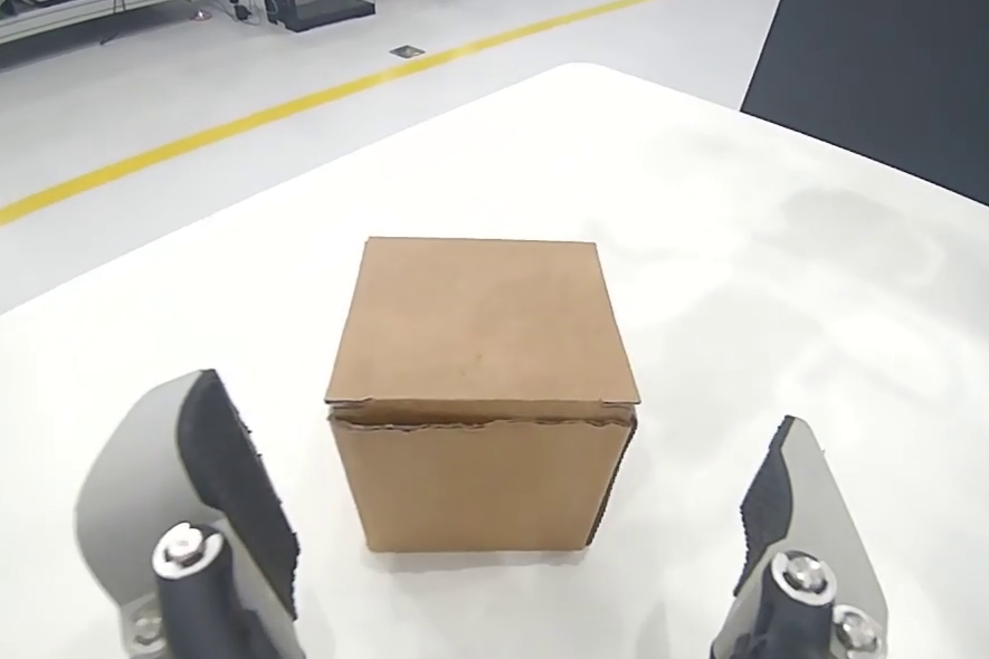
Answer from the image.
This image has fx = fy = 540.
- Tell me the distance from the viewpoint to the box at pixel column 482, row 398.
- Around 13.8 centimetres.
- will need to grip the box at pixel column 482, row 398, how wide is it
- Probably around 8.0 centimetres.
